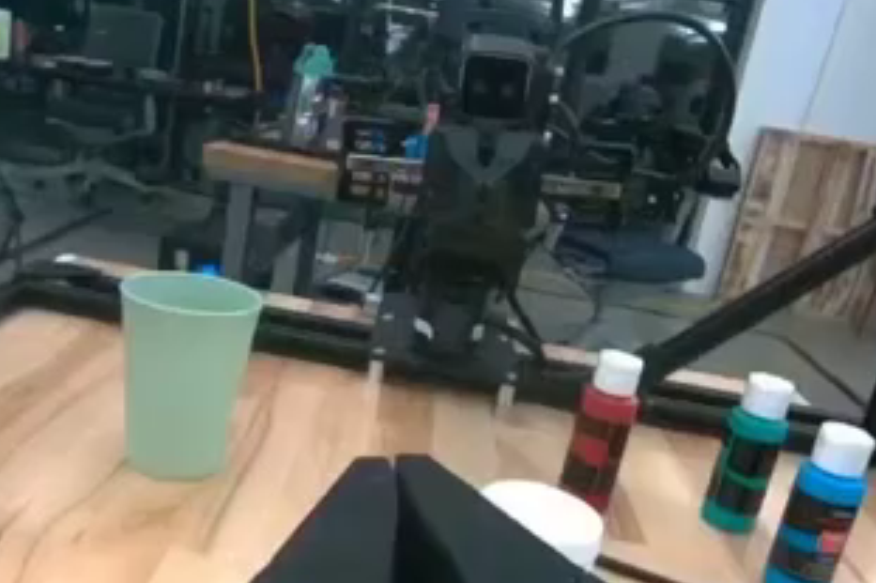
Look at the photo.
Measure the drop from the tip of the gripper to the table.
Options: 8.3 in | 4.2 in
8.3 in
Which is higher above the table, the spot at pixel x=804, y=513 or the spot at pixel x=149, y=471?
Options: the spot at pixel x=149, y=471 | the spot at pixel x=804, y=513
the spot at pixel x=804, y=513
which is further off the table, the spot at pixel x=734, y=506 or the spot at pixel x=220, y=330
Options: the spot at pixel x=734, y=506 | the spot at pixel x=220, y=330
the spot at pixel x=220, y=330
